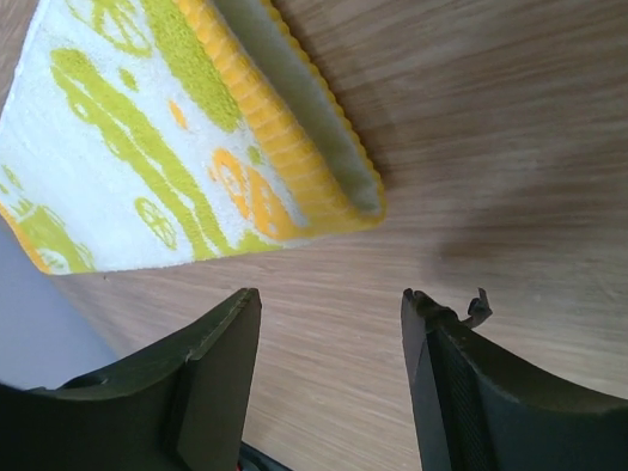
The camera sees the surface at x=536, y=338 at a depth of 13.9cm.
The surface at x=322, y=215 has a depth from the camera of 13.8cm.
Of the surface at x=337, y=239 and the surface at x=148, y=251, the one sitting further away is the surface at x=148, y=251.
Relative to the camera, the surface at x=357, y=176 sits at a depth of 13.2cm.
